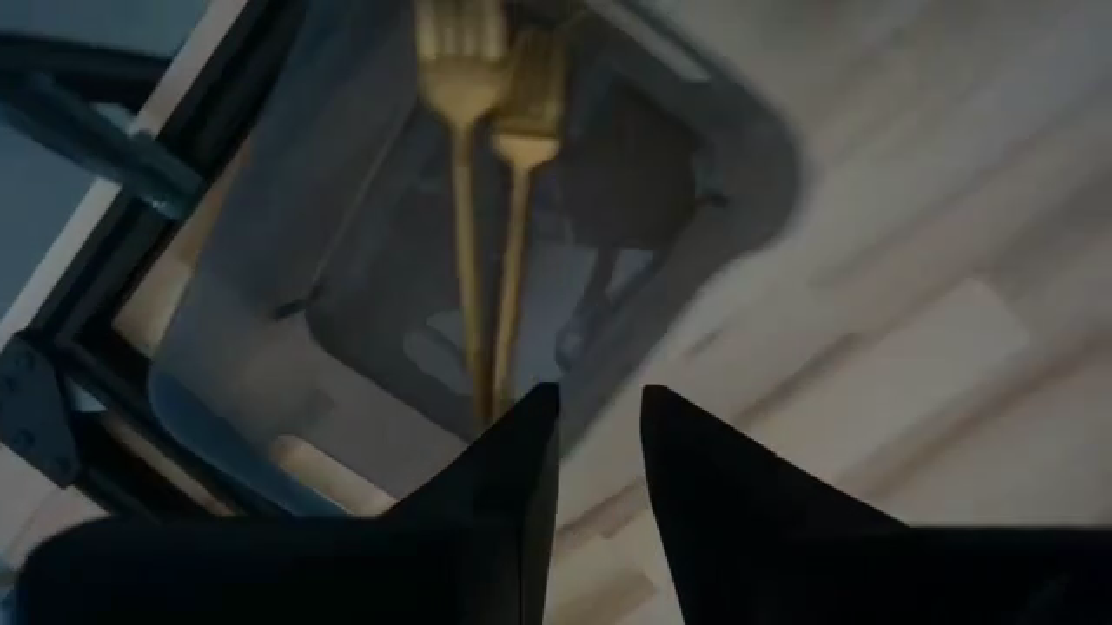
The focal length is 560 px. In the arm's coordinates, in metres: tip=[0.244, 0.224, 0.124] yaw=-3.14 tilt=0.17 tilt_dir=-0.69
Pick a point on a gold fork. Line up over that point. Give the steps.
Gold fork: at (461, 25)
Spot straight below the gripper: (627, 288)
Offset right in the picture ≈ -0.050 m
Offset up in the picture ≈ 0.090 m
Picture right, in the arm's axes = (cos(yaw), sin(yaw)) = (cos(-3.14), sin(-3.14)) = (-1.000, -0.002)
Picture up, in the arm's axes = (-sin(yaw), cos(yaw)) = (0.002, -1.000)
Move = offset right * picture right + offset up * picture up = -0.050 * (-1.000, -0.002) + 0.090 * (0.002, -1.000) = (0.050, -0.090) m
Goal = tip + move = (0.244, 0.224) + (0.050, -0.090) = (0.294, 0.134) m
Distance to move = sqrt(0.050^2 + (-0.090)^2) = 0.103 m
Lined up before moving (within 0.02 m)? 0.103 >= 0.02, so no
